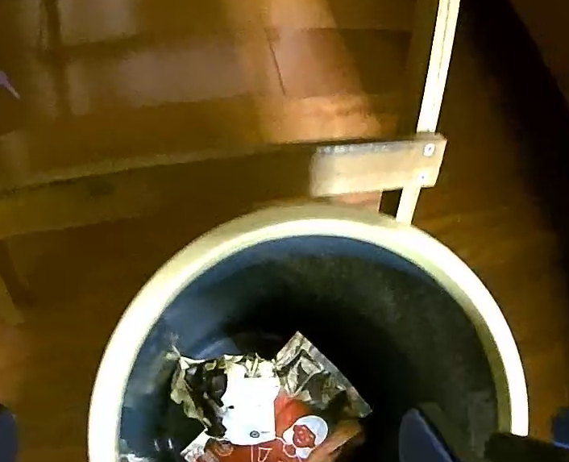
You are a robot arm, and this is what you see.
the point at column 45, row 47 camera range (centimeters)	55.2
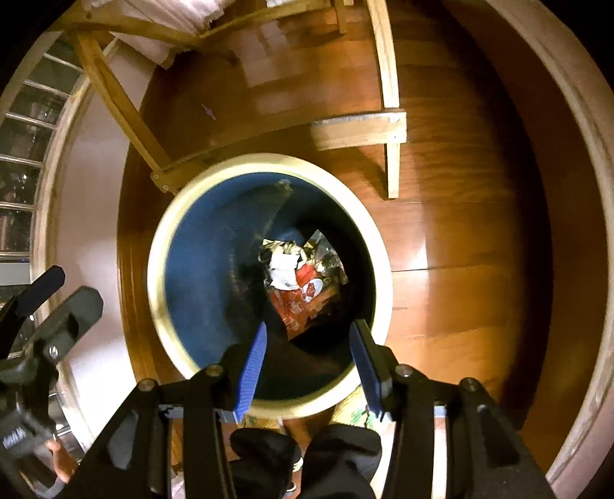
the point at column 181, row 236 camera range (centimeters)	22.6
